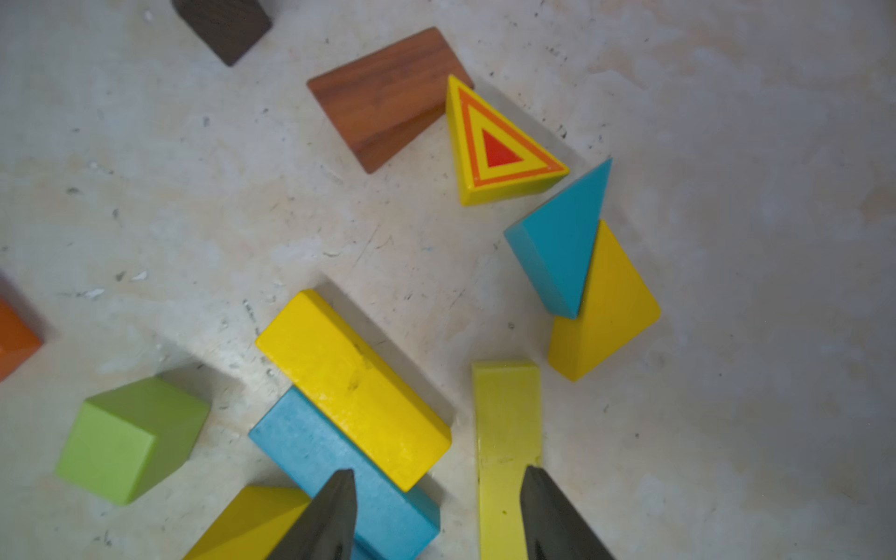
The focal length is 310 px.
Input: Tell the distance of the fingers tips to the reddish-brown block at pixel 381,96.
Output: Distance is 12.8 cm.
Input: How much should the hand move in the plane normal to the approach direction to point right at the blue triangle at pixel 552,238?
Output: To center the blue triangle at pixel 552,238 on the tool axis, the gripper moves 4.0 cm to the right and 5.4 cm up.
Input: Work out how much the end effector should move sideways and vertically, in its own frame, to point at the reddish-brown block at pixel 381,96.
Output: It's 2.5 cm to the left and 9.9 cm up.
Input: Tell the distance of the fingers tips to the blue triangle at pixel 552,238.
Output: Distance is 8.4 cm.
